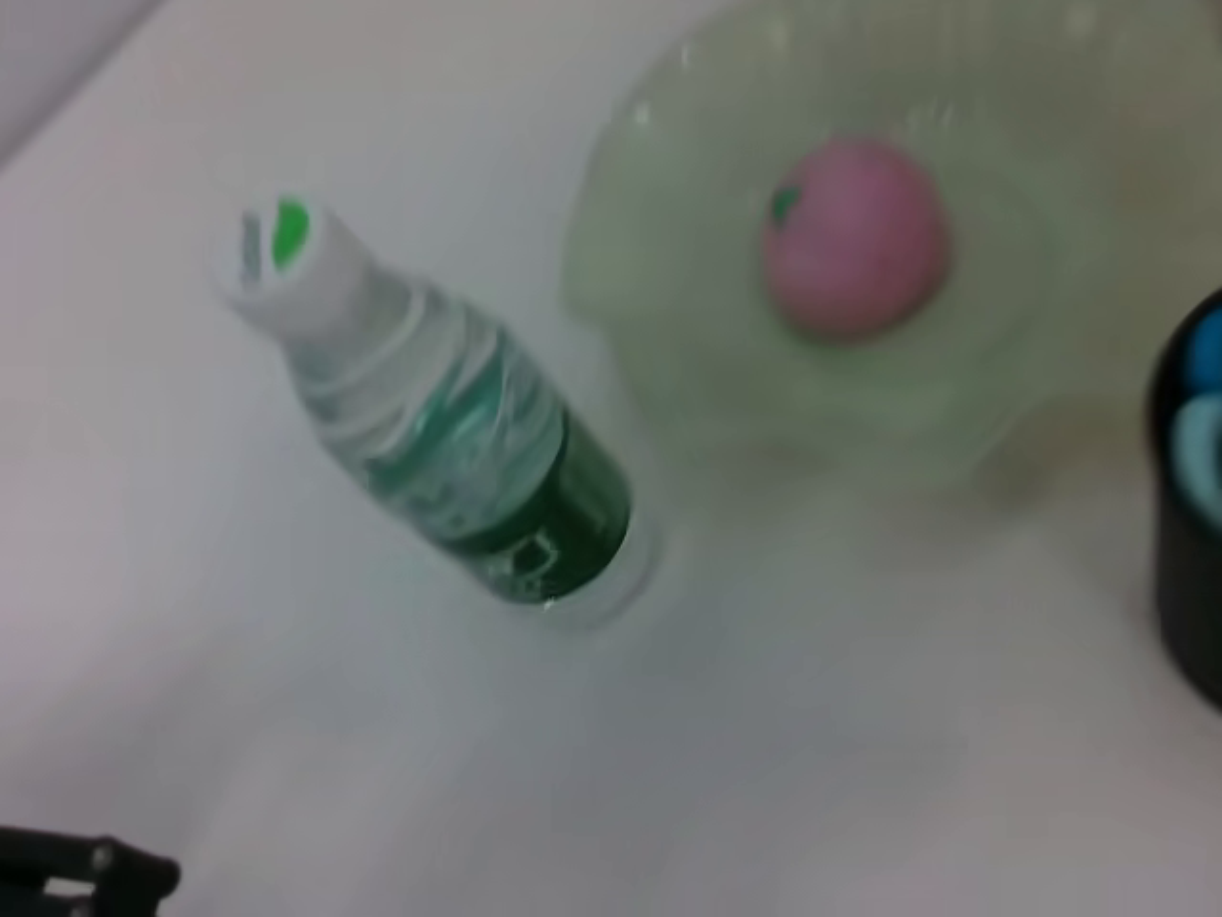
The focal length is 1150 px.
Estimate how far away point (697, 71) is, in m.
0.424
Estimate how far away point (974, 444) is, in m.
0.366
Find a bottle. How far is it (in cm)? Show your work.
Location: (422, 396)
Edges: (359, 484), (509, 334)
Size in pixels = √((509 − 359)² + (484 − 334)²) = 212 px
True size ≈ 5.6 cm
Distance from the camera = focal length × true size ÷ size in pixels = 1150 × 5.6 ÷ 212 = 30.4 cm
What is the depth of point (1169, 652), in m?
0.316
